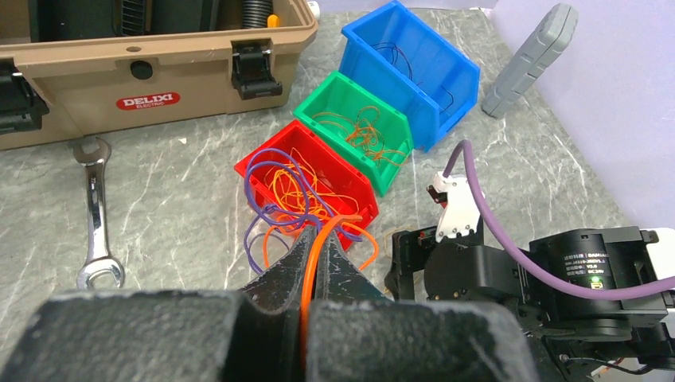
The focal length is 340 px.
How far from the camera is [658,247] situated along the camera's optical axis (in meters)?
0.251

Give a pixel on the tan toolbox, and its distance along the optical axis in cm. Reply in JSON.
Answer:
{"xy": [159, 71], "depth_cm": 41.9}

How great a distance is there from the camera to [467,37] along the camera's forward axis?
82.4 cm

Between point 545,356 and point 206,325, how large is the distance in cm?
62.7

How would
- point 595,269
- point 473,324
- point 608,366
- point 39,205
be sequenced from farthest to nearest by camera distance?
1. point 608,366
2. point 39,205
3. point 595,269
4. point 473,324

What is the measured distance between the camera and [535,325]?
28.8 cm

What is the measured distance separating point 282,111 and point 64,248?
36.3 cm

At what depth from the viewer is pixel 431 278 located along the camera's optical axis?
31.5 centimetres

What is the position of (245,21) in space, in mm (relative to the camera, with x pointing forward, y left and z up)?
(517, 138, 261)

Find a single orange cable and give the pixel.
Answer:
[308,274]

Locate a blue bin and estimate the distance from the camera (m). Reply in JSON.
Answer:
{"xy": [450, 79], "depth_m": 0.638}

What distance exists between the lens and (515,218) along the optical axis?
0.617 meters

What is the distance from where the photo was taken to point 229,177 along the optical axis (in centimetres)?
51.5

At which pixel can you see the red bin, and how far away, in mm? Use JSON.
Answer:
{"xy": [278, 143], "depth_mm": 478}

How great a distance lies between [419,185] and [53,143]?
55.4cm

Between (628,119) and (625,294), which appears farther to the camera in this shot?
(628,119)

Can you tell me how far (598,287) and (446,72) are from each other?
0.481 m

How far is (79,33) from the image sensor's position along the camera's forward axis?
433 millimetres

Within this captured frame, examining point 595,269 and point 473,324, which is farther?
point 595,269

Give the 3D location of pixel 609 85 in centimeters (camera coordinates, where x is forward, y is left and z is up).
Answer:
(69.9, -56.2, 22.2)

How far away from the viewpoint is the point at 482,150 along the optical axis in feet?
2.197

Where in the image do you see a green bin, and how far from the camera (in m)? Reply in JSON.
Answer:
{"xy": [341, 91], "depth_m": 0.569}

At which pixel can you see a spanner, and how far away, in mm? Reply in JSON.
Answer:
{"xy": [96, 216], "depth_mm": 442}
